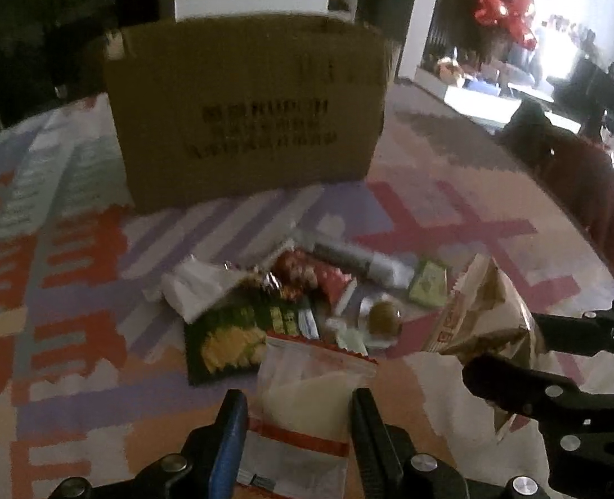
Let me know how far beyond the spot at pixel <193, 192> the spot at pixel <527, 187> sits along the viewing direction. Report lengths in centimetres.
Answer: Around 13.1 centimeters
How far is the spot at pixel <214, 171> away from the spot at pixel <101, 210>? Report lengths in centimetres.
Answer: Around 12.2 centimeters
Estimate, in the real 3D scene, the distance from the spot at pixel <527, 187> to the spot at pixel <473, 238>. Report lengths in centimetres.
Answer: Around 20.7 centimeters
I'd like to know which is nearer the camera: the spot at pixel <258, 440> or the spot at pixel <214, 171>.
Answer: The spot at pixel <258, 440>
